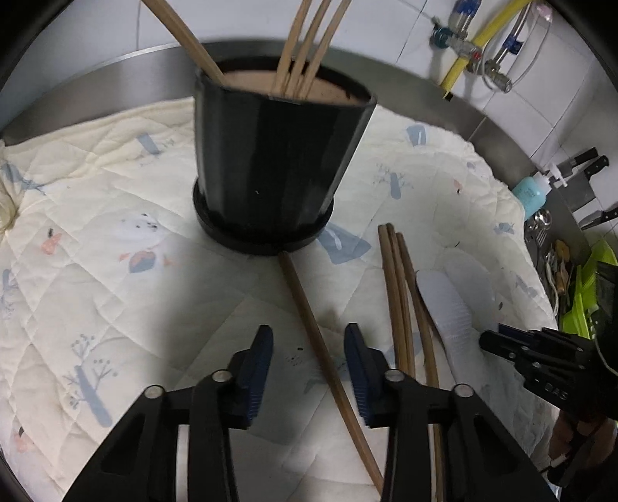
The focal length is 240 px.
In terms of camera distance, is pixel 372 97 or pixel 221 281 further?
pixel 221 281

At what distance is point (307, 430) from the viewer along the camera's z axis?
0.357 feet

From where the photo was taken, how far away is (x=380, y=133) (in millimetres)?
287

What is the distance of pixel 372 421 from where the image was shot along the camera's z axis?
0.063m

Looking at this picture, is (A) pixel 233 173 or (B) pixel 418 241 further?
(B) pixel 418 241

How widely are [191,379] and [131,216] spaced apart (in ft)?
0.437

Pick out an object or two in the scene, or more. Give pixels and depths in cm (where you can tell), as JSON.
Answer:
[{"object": "quilted cloth", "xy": [95, 231]}, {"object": "blue bottle", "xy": [532, 192]}, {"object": "single chopstick", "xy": [308, 328], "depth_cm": 14.3}, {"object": "yellow hose", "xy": [475, 45]}, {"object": "black utensil holder", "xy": [278, 162], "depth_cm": 10.6}, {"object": "green rack", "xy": [587, 293]}]

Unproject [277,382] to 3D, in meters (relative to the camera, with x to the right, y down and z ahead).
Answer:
(-0.018, 0.075, 0.122)

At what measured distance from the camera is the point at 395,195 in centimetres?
24.2

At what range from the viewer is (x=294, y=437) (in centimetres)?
10.5

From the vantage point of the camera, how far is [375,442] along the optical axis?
0.111m

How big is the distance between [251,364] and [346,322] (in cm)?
8.5

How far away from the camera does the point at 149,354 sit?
108 millimetres

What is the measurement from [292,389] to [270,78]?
0.205 metres

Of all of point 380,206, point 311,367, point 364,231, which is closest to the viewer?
point 311,367

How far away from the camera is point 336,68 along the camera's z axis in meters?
0.220

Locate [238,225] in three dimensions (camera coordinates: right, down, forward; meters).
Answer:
(-0.044, -0.017, 0.146)

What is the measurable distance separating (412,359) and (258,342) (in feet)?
0.358
